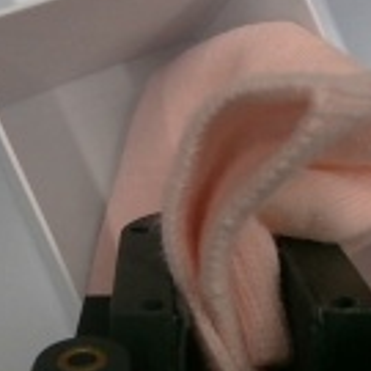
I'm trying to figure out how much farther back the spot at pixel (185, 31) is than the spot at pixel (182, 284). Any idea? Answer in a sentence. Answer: The depth offset of the spot at pixel (185, 31) relative to the spot at pixel (182, 284) is 2.5 inches.
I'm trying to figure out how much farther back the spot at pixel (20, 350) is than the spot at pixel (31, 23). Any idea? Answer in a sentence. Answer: The depth offset of the spot at pixel (20, 350) relative to the spot at pixel (31, 23) is 1.3 inches.
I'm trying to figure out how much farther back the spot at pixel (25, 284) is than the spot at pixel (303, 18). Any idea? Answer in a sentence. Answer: The depth offset of the spot at pixel (25, 284) relative to the spot at pixel (303, 18) is 1.4 inches.
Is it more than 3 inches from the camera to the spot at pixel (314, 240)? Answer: Yes
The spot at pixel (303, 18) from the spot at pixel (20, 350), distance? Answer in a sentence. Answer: Going straight from the spot at pixel (303, 18) to the spot at pixel (20, 350) covers 3.7 inches.
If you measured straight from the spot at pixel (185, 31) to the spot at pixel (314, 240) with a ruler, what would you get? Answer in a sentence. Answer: The actual distance between the spot at pixel (185, 31) and the spot at pixel (314, 240) is close to 2.9 inches.
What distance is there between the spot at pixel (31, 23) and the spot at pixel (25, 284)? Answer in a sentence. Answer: The direct distance between the spot at pixel (31, 23) and the spot at pixel (25, 284) works out to 2.4 inches.
